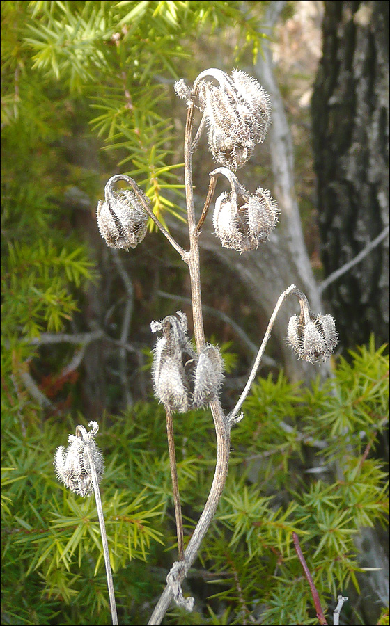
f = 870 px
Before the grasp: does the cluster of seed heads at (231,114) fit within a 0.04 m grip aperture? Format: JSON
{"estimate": true}
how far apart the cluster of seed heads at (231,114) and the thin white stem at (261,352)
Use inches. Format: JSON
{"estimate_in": 2.6}
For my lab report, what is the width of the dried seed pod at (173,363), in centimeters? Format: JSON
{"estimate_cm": 1.1}
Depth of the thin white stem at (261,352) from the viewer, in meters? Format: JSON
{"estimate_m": 0.245}
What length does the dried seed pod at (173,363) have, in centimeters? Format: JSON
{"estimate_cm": 2.5}
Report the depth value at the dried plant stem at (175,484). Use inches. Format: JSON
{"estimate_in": 9.8}
